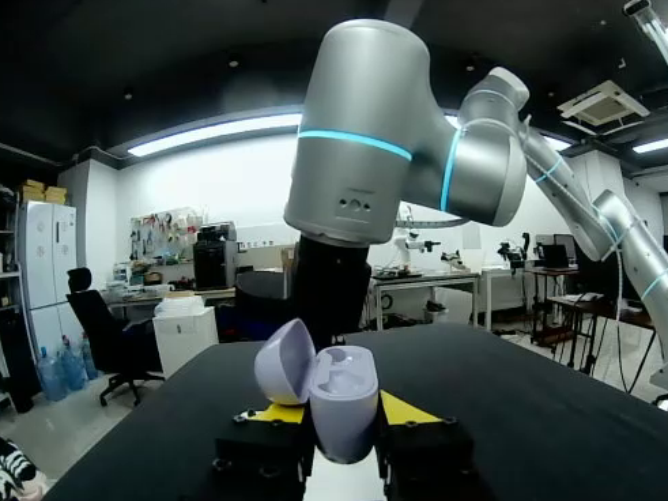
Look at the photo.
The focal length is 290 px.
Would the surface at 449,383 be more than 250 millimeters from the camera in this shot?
yes
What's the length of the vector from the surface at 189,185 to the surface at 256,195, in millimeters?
My estimate is 901 millimeters.
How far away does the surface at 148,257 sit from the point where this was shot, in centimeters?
Roughly 306.0 centimeters.
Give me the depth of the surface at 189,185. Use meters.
3.170 meters, roughly.
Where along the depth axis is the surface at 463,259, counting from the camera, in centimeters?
Estimated at 255.7 centimeters.
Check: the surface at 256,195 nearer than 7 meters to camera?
yes
